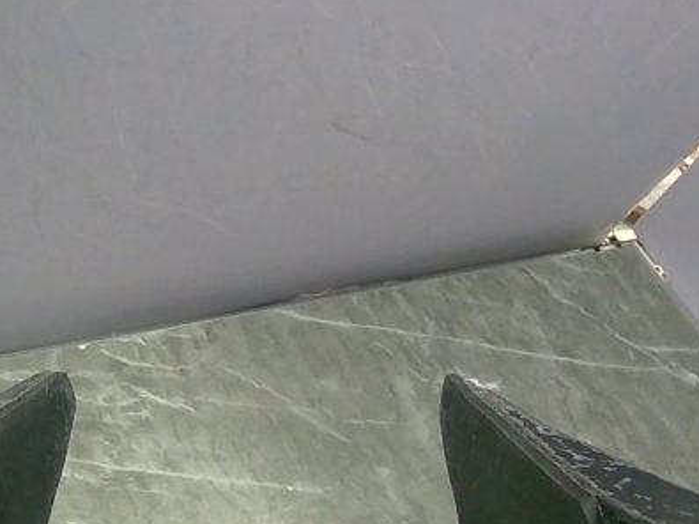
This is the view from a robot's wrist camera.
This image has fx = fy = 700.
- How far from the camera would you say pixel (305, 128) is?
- About 38.3 centimeters
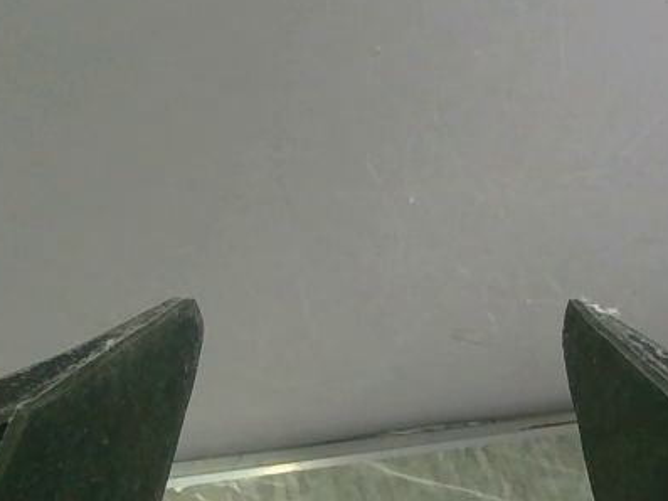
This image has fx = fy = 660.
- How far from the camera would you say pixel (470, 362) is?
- About 44.1 centimeters
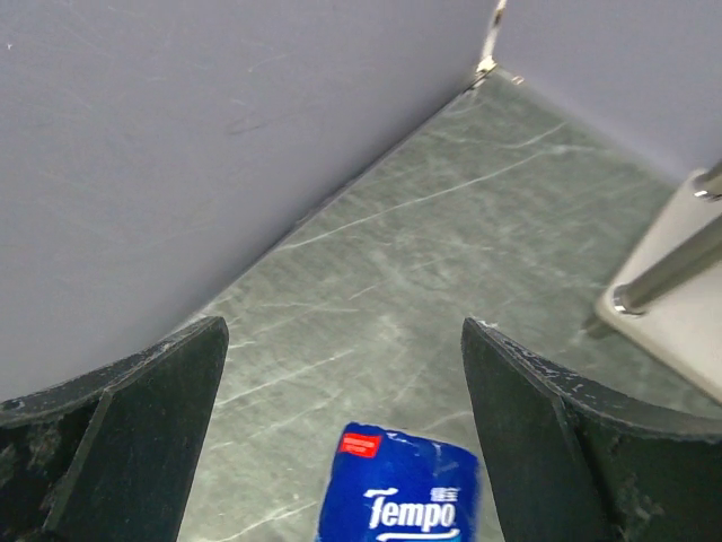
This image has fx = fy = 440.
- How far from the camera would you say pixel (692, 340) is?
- About 35.4 centimeters
